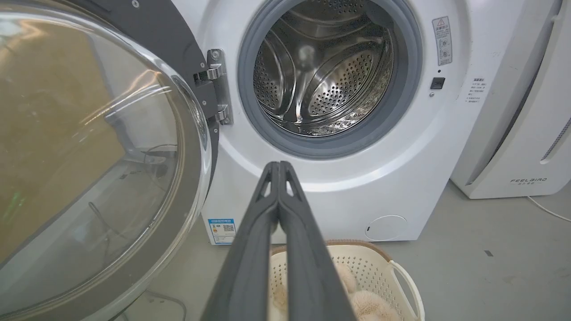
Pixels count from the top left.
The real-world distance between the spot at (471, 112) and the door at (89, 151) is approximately 61 cm.
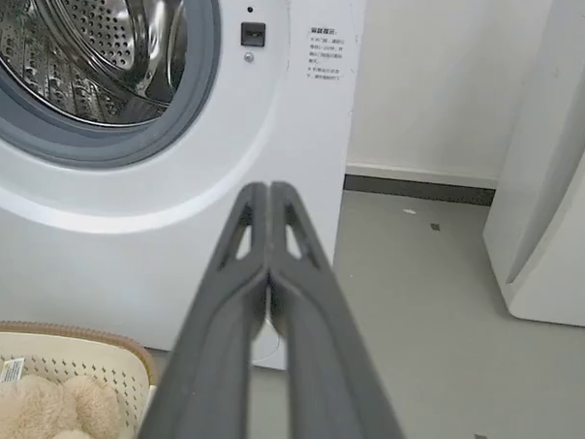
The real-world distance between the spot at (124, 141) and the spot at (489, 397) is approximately 60 cm.
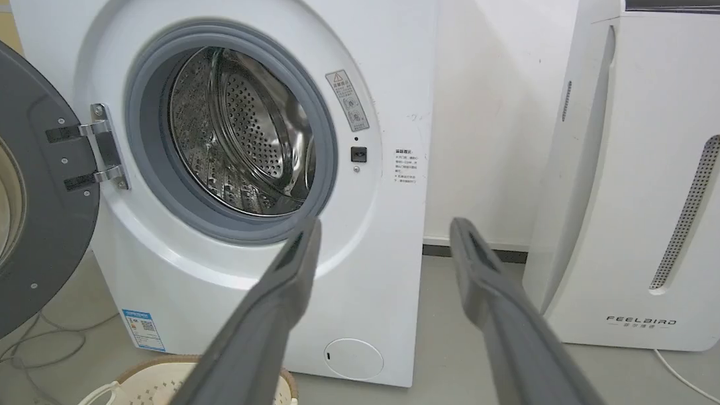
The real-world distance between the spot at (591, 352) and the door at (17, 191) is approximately 108 cm.
